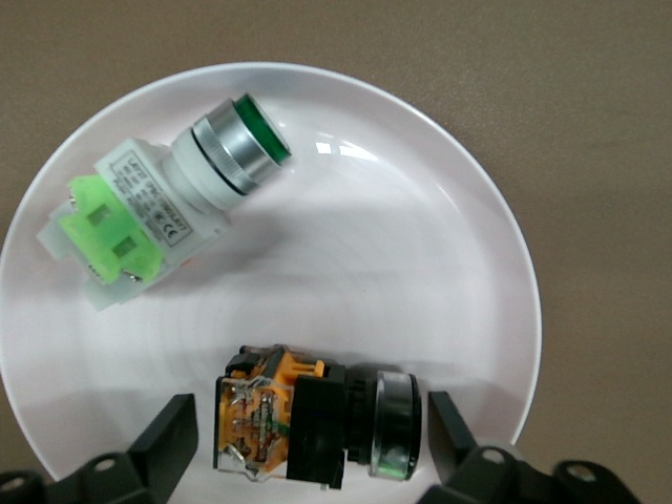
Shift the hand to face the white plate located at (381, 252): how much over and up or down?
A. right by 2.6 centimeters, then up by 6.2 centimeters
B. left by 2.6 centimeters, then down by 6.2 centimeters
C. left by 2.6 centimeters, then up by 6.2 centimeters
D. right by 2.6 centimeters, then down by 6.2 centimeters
A. right by 2.6 centimeters, then up by 6.2 centimeters

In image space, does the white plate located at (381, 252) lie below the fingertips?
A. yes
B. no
B. no

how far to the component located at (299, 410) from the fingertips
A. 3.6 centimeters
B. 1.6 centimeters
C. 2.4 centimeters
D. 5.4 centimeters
A. 3.6 centimeters

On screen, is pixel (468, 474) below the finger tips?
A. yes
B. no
A. yes

